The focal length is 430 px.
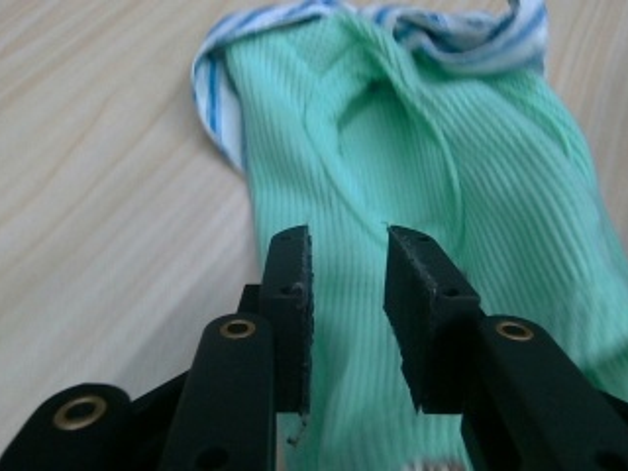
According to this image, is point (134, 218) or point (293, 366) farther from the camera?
point (134, 218)

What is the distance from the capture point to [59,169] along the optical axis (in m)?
0.15

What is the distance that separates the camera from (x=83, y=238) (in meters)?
0.14

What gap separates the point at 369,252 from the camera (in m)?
0.13

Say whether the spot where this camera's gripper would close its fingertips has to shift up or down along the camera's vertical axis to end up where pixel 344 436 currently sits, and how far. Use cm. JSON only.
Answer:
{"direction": "down", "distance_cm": 3.9}

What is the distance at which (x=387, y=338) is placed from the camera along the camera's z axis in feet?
0.38

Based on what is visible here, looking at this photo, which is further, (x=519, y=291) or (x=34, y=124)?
(x=34, y=124)

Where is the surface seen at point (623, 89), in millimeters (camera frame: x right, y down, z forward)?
(146, -69, 200)

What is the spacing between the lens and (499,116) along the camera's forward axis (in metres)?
0.13

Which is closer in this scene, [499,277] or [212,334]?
[212,334]

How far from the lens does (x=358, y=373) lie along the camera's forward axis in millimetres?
107

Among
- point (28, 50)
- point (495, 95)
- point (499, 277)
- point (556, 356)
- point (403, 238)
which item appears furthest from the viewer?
point (28, 50)

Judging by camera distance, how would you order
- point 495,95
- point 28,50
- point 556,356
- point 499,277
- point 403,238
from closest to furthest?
point 556,356, point 403,238, point 499,277, point 495,95, point 28,50

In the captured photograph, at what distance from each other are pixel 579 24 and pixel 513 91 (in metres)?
0.11

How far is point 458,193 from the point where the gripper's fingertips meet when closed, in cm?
4.8

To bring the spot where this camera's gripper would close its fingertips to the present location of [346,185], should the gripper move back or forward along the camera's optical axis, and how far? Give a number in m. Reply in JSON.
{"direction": "forward", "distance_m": 0.022}

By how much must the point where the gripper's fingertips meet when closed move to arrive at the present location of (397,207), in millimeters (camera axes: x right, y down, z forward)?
(19, -17, 30)

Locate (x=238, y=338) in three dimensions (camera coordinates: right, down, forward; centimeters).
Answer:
(-1.2, 1.7, 6.9)

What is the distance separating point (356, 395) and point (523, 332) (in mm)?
46

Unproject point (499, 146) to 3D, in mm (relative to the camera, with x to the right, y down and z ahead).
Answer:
(56, -27, 128)

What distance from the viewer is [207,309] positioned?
0.14 meters

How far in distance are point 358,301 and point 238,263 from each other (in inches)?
1.72

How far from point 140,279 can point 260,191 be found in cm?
5.0

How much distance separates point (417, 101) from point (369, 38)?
2.8cm

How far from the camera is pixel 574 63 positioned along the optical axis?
0.20 meters

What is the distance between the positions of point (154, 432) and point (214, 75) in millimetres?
135

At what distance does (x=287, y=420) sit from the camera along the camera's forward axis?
0.10 metres
